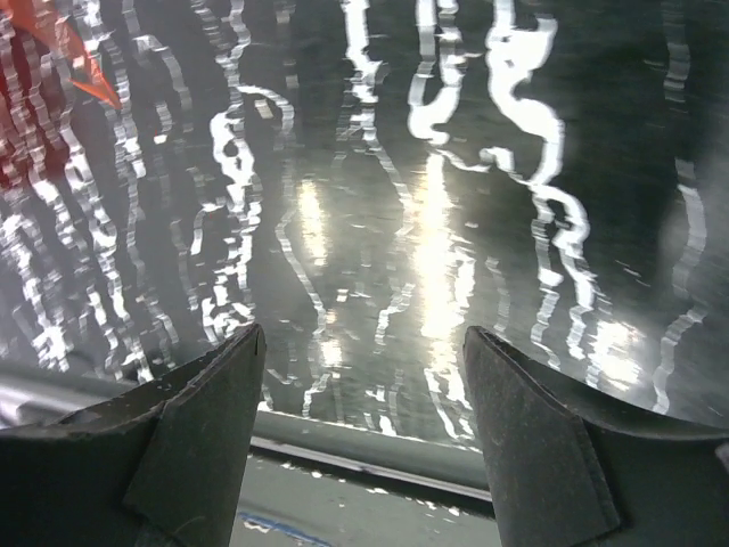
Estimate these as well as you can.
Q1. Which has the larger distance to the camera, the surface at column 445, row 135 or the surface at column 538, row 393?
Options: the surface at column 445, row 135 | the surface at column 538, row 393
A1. the surface at column 445, row 135

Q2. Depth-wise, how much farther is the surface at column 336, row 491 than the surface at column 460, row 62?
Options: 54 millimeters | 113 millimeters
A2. 113 millimeters

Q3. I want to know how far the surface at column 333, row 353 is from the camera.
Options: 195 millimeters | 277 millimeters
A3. 277 millimeters

